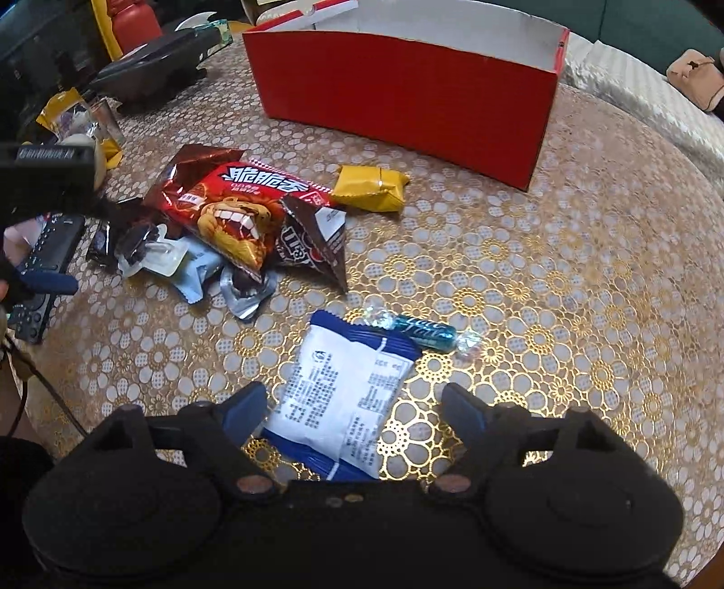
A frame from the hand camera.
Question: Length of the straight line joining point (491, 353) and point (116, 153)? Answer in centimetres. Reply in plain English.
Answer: The segment joining point (491, 353) and point (116, 153) has a length of 49.1 centimetres.

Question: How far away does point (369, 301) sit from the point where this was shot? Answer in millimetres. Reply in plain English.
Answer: In this image, the depth of point (369, 301) is roughly 198 millimetres.

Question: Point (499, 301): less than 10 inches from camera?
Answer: yes

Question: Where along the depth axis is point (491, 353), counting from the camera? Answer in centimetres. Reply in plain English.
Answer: The z-distance from the camera to point (491, 353) is 17.5 centimetres.

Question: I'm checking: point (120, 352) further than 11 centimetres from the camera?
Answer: yes

